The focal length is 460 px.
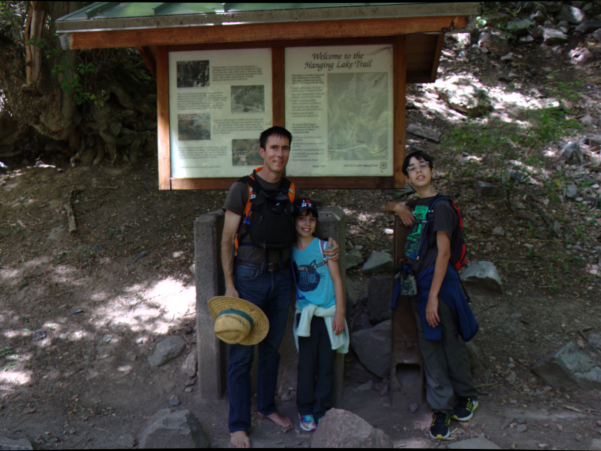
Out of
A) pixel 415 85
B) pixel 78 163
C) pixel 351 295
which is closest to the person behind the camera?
pixel 351 295

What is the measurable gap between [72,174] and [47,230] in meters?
1.43

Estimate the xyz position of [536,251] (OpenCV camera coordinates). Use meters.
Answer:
(3.14, 0.35, 6.14)

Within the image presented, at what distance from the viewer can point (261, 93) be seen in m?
4.10

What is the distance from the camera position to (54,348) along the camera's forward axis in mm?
4937

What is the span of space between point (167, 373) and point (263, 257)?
1957mm

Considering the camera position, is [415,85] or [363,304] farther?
[415,85]

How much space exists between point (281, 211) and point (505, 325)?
305cm

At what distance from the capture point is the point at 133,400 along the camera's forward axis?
13.9ft

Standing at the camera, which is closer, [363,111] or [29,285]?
[363,111]

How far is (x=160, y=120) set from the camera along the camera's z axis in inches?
165

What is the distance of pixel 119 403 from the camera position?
166 inches

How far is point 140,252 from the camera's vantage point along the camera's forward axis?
634cm

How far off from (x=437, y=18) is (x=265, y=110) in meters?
1.57

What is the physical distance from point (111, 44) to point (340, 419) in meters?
3.52

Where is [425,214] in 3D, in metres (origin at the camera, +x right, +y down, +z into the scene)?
(0.99, -0.08, 3.66)

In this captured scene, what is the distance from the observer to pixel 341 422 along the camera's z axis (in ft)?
10.1

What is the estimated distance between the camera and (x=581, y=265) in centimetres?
593

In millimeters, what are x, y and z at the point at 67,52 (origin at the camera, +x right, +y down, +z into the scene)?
(-3643, -2697, 7095)

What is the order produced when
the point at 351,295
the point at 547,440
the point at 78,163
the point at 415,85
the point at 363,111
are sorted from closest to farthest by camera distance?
the point at 547,440 < the point at 363,111 < the point at 351,295 < the point at 78,163 < the point at 415,85

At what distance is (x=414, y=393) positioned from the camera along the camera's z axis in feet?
13.0

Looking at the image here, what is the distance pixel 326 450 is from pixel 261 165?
2.38 m

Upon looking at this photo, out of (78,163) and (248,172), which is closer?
(248,172)
